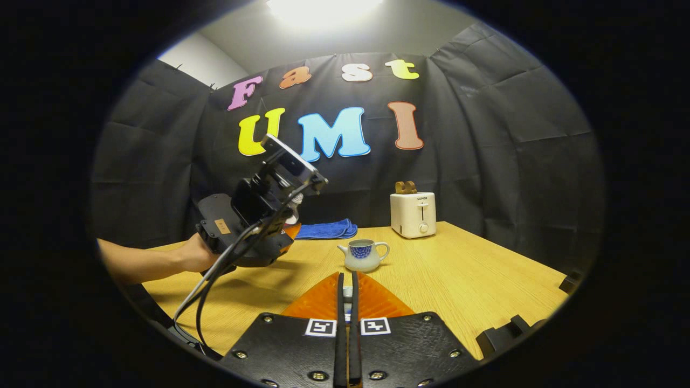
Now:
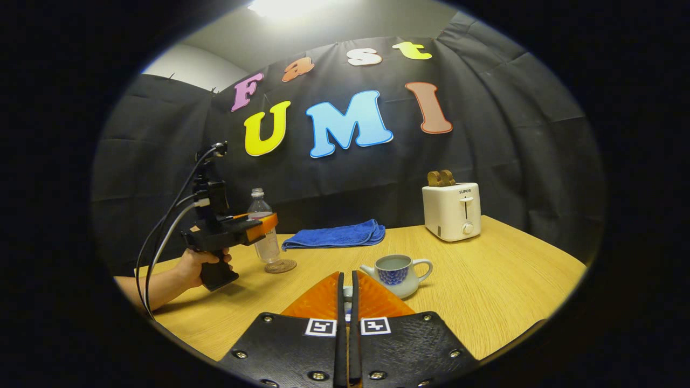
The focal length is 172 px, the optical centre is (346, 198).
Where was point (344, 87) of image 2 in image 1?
[334, 100]
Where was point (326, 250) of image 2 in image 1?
[307, 242]
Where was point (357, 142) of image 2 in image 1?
[339, 152]
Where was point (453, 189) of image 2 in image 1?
[413, 196]
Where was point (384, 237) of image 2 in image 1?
[356, 233]
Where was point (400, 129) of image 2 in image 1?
[378, 143]
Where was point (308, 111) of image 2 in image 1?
[300, 120]
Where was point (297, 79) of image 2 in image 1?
[293, 87]
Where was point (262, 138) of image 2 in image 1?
[255, 139]
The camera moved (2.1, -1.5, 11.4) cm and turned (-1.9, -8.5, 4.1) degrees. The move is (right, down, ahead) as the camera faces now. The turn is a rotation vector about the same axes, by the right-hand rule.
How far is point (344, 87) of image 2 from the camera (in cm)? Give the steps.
In image 1: (334, 100)
Lens distortion: too large to triangulate
Depth by eye: about 66.5 cm
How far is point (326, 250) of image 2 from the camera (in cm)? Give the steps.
In image 1: (307, 242)
Lens distortion: too large to triangulate
Depth by eye: about 50.5 cm
